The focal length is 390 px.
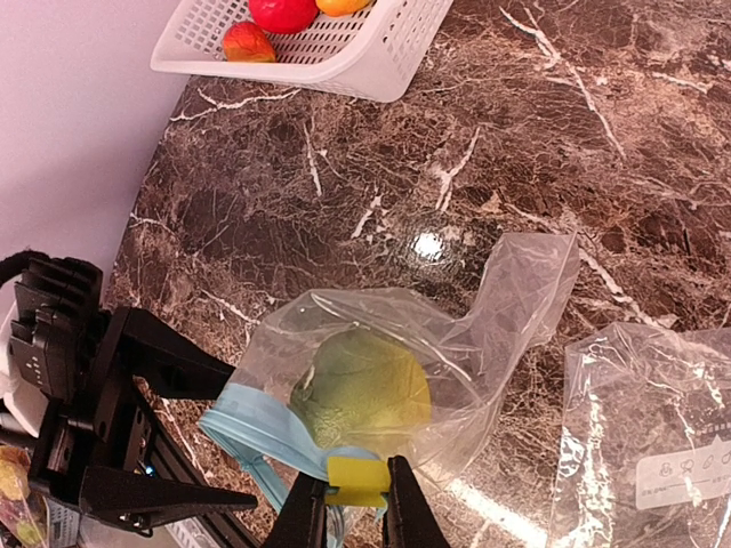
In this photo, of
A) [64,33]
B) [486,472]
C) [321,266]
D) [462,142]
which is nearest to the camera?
[486,472]

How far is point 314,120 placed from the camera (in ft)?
1.154

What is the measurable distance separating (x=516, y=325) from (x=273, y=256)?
0.720ft

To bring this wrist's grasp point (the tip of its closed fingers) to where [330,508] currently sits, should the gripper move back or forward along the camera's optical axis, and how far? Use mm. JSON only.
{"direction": "back", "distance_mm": 23}

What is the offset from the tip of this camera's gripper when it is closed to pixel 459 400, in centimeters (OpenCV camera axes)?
(6.2, 2.3, 12.7)

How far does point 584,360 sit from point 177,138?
21.53 inches

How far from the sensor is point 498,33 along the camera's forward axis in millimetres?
262

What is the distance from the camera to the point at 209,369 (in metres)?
0.186

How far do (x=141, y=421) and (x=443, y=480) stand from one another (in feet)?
0.639

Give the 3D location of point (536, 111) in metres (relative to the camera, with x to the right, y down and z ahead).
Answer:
(0.128, -0.115, 0.240)

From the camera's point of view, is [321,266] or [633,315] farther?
[321,266]

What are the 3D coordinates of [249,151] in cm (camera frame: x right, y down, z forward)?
(-11.3, -13.3, 39.8)

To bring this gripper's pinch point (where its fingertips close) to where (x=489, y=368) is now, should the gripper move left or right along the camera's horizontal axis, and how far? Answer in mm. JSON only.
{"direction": "right", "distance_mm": 81}

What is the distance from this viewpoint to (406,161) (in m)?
0.291

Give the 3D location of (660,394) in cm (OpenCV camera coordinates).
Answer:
(17.8, 7.0, 17.3)

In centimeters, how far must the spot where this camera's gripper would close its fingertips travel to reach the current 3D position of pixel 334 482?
1.7

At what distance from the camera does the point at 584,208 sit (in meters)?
0.216

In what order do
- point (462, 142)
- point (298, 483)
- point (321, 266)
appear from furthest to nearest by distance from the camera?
point (321, 266) > point (462, 142) > point (298, 483)

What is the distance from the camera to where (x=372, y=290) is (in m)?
0.288

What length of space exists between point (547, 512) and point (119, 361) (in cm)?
26.2

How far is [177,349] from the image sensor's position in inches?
7.13

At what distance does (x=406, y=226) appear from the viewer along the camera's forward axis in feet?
0.929

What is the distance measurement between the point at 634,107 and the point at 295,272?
0.969ft

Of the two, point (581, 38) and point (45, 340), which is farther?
point (581, 38)

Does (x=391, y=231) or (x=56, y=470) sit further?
(x=391, y=231)

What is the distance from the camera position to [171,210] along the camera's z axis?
1.535 feet

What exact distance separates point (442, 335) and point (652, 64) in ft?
0.813
